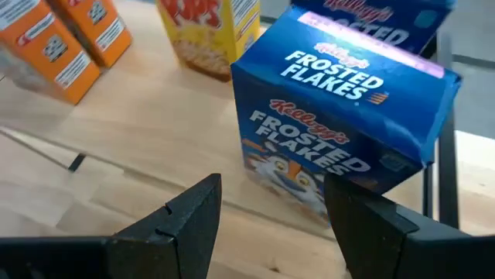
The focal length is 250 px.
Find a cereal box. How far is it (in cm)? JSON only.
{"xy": [344, 101], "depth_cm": 7.9}
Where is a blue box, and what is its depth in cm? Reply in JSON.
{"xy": [403, 22], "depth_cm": 11.8}
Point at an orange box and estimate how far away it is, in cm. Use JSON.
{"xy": [90, 16], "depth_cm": 21.4}
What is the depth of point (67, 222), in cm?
32.7
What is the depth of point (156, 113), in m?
0.228
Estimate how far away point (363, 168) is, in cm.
9.0
